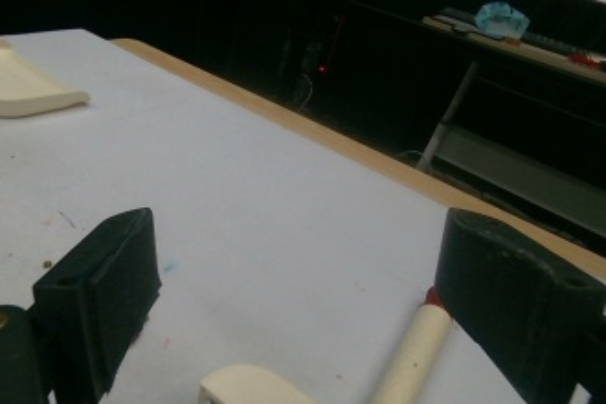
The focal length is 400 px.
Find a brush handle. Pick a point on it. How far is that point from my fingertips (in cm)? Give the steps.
Where the fingertips would meet: at (296, 250), depth: about 11.2 cm
Brush handle: at (399, 386), depth: about 22.3 cm
Forward = object depth - fingertip depth = 22.3 - 11.2 = 11.1 cm
Right of the fingertips: about 6.7 cm
Down from the fingertips: about 8.5 cm
Total distance = sqrt(forward^2 + right^2 + down^2) = sqrt(11.1^2 + 6.7^2 + 8.5^2) = 15.5 cm
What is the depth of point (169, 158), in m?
0.382
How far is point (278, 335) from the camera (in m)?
0.247
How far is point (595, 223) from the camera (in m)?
1.400
